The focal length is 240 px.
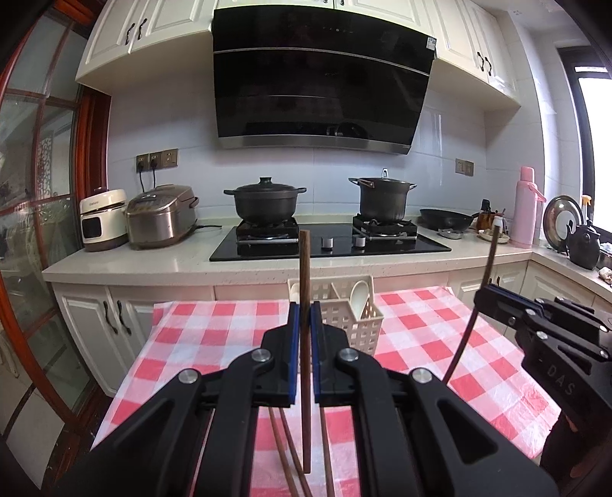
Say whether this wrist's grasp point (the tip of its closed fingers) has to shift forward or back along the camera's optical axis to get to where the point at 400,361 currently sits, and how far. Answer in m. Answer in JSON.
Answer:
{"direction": "forward", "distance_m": 0.251}

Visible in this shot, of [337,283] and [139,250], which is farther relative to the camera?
[139,250]

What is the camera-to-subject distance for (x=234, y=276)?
57.0cm

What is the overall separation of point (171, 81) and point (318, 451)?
1.476m

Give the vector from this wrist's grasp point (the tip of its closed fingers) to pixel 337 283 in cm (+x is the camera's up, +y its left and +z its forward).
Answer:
(-2.0, -5.7, 27.5)

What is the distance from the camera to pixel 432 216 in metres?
1.049

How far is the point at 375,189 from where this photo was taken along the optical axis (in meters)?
0.816

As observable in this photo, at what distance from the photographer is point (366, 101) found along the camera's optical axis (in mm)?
833

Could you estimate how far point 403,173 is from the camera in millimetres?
1159

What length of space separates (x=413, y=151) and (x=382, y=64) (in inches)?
21.86

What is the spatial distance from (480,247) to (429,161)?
2.071ft

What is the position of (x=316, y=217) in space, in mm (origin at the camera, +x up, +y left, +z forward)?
(164, -54, 1138)

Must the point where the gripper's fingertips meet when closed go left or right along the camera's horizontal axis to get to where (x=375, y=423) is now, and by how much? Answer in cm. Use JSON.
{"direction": "right", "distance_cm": 1.8}

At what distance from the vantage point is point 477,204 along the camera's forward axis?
1.272m

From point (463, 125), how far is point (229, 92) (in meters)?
1.367

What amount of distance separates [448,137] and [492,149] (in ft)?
1.275

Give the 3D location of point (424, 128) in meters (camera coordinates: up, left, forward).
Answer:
(0.701, -0.682, 1.091)

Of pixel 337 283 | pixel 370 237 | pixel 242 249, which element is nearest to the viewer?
pixel 337 283

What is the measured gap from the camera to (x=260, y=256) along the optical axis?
2.130 ft

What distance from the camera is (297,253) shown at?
2.234 feet

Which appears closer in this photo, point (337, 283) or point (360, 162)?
point (337, 283)

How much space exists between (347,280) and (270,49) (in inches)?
33.50

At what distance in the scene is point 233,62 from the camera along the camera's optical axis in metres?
0.646

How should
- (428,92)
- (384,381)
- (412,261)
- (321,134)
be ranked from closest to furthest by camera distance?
(384,381) → (412,261) → (321,134) → (428,92)

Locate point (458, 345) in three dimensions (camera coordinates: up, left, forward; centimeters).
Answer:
(-19.9, -32.6, 39.8)

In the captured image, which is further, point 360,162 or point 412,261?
point 360,162

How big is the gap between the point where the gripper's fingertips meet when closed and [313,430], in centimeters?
24.5
